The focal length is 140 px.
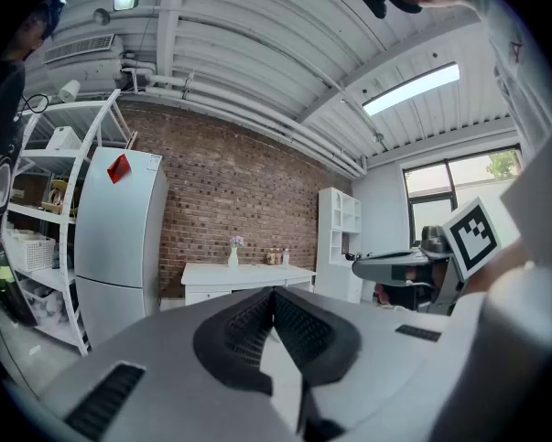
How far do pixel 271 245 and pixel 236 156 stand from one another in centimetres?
122.5

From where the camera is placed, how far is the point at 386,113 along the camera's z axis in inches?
58.74

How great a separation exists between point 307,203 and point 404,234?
6.355 feet

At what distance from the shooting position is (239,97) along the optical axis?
4.006ft

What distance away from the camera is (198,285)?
82.1 centimetres

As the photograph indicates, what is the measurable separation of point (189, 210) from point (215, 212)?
272 millimetres

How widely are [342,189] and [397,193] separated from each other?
3.741 ft

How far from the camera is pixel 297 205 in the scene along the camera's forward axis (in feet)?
6.815

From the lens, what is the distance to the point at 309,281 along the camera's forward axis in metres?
1.361

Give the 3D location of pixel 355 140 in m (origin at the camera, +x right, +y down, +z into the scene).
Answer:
(1.543, -1.565, 2.248)

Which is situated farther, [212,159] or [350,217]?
[350,217]

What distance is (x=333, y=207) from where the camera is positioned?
2.044 meters

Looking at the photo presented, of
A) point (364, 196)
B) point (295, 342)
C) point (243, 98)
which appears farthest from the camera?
point (364, 196)

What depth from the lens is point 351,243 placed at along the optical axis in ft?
8.516

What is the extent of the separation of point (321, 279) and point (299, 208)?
3.761 feet

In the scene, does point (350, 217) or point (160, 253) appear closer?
point (160, 253)

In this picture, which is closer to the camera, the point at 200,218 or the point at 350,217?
the point at 200,218

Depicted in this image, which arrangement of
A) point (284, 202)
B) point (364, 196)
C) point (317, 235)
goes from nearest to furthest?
point (284, 202), point (317, 235), point (364, 196)

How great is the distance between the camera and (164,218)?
3.806 ft

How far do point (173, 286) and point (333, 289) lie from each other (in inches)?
77.39

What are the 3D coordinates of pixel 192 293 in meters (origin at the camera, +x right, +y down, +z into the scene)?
(-0.567, 0.494, 0.798)

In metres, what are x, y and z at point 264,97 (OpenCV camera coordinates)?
(-0.167, -1.738, 1.560)

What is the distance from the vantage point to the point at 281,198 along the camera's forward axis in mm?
1924
